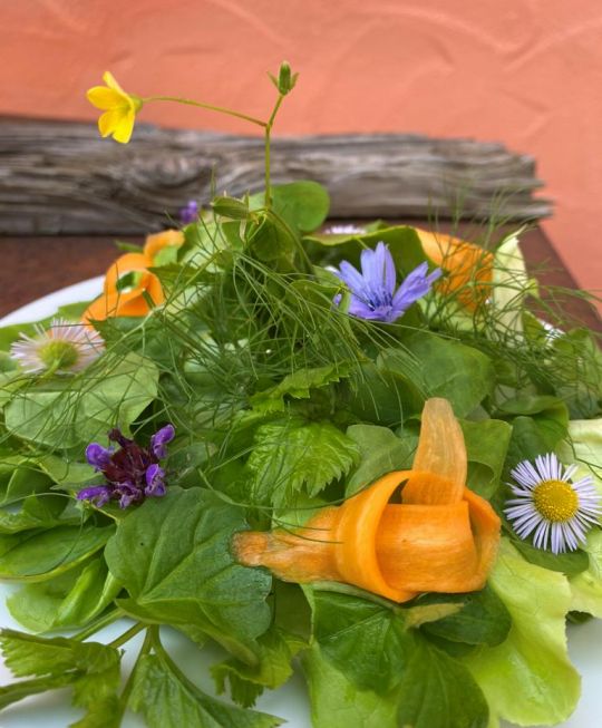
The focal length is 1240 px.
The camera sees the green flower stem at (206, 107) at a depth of 33.9 centimeters.
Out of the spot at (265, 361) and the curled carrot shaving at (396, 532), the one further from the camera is the spot at (265, 361).
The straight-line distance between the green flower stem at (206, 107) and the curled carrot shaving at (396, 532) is 12.8 centimeters.
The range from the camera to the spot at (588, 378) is 44.0 centimeters.
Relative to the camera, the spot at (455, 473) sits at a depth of 35.0 centimeters.
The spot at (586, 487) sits 38.6 centimeters from the camera.
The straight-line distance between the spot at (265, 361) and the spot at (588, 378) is 12.0 centimeters.
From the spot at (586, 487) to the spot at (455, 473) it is 5.8 centimeters.
